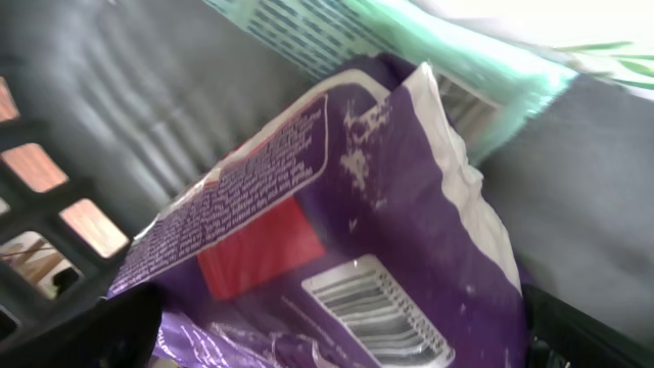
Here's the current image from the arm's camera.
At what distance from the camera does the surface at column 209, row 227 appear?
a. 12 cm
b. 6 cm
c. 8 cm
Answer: c.
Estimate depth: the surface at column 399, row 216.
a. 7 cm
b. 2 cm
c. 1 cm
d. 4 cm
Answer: a.
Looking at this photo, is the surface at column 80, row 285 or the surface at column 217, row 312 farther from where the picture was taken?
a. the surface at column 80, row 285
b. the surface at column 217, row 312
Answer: a.
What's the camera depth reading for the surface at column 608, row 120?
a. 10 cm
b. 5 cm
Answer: a.
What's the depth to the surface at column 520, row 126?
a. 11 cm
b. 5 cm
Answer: a.
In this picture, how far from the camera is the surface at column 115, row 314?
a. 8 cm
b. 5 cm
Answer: a.
